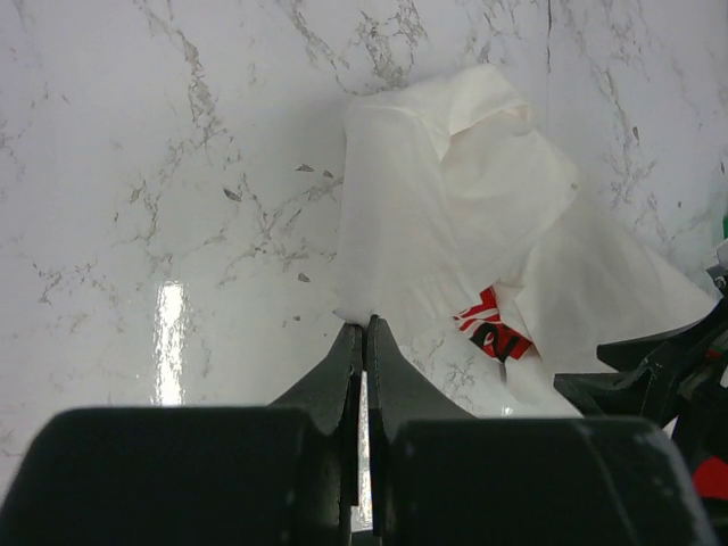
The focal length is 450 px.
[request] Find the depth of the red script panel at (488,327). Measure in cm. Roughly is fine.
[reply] 40 cm.
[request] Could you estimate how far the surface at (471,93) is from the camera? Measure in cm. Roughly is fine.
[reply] 34 cm.
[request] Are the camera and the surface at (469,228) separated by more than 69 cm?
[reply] Nope.
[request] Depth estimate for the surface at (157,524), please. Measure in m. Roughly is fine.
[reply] 0.03 m.
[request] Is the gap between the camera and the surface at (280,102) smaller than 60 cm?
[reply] Yep.
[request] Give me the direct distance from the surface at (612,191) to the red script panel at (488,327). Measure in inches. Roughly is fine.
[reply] 8 in.
